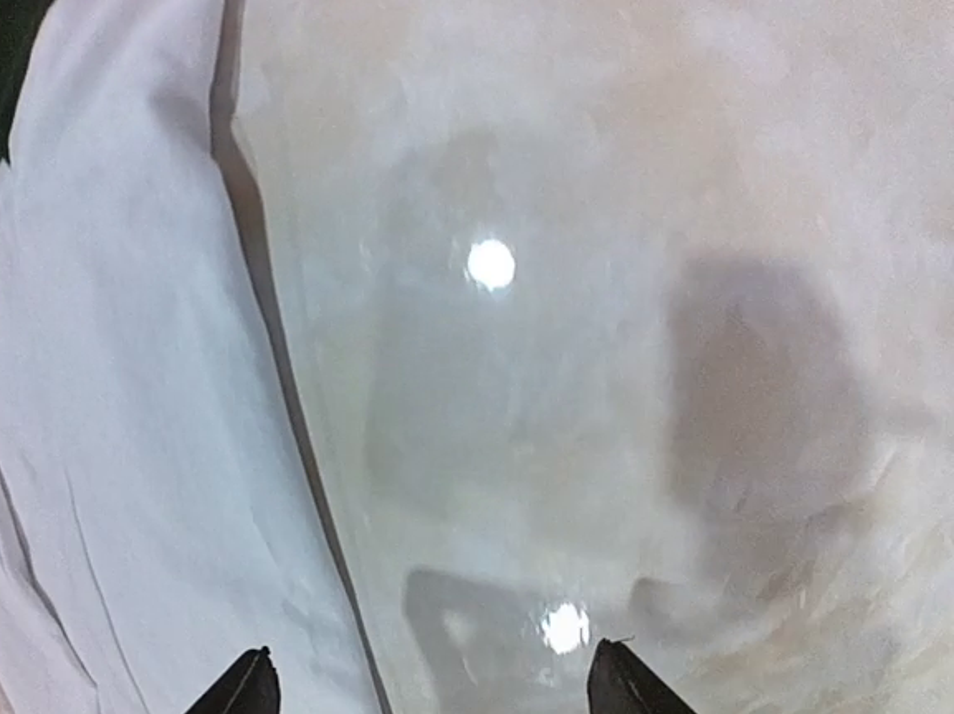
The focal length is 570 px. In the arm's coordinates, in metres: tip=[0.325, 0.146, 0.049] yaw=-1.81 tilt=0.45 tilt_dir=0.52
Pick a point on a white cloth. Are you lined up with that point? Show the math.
White cloth: at (136, 539)
Spot straight below the gripper: (485, 586)
Offset right in the picture ≈ -0.115 m
Offset up in the picture ≈ -0.003 m
Picture right, in the arm's axes = (cos(yaw), sin(yaw)) = (cos(-1.81), sin(-1.81)) = (-0.237, -0.972)
Picture up, in the arm's axes = (-sin(yaw), cos(yaw)) = (0.972, -0.237)
Move = offset right · picture right + offset up · picture up = -0.115 · (-0.237, -0.972) + (-0.003) · (0.972, -0.237) = (0.024, 0.112) m
New position = tip + move = (0.325, 0.146) + (0.024, 0.112) = (0.349, 0.258) m
Length of the move = √(0.024² + 0.112²) = 0.115 m
Lined up (within 0.02 m)? 0.115 ≥ 0.02, so no
